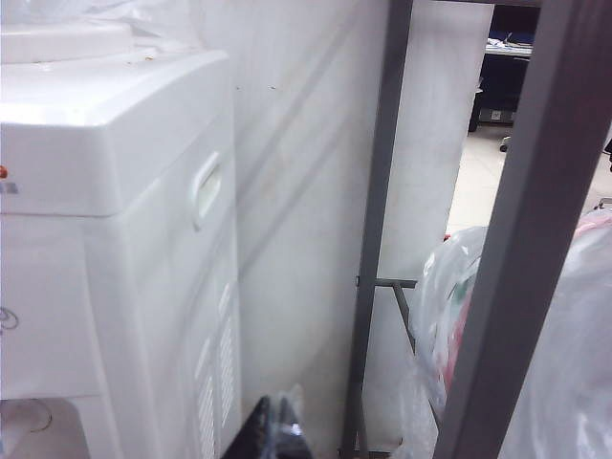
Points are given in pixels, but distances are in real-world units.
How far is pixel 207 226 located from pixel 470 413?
248mm

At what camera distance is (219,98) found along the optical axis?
375 mm

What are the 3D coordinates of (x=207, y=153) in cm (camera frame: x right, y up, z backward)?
(-8.1, 5.9, -34.2)

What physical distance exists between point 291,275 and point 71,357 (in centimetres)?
35.3

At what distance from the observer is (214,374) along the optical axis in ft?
1.37

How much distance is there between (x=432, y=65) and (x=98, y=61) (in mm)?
305

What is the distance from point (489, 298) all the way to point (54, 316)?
0.620 feet

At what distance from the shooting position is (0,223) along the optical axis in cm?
18.2

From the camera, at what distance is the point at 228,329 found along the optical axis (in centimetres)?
48.1

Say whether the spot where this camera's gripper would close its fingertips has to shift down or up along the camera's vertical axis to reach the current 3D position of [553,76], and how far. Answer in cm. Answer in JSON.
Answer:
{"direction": "up", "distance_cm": 7.7}

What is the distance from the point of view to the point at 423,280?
439 mm

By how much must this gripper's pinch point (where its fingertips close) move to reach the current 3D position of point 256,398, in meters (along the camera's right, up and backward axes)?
(-0.073, -0.219, -0.560)

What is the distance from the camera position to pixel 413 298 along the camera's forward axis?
1.453ft

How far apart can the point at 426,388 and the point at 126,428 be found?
24.2cm

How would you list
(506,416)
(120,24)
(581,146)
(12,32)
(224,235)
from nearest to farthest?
(581,146), (506,416), (12,32), (120,24), (224,235)

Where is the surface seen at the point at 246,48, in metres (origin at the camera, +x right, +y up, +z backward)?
(-0.065, 0.180, -0.438)

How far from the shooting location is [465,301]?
1.134 feet

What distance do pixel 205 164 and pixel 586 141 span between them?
0.883 ft

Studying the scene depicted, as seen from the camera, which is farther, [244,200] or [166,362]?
[244,200]

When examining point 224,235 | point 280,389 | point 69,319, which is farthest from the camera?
point 280,389

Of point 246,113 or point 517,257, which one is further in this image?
point 246,113

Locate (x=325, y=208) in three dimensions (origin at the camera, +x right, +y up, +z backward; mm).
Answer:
(17, 23, -511)

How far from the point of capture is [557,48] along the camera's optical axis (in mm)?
113

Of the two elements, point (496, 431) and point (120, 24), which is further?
point (120, 24)

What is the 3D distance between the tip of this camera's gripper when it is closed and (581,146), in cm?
10.7

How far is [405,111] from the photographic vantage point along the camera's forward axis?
1.485 feet

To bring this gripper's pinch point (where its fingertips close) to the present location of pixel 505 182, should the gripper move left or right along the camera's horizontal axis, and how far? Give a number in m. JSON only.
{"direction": "right", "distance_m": 0.071}
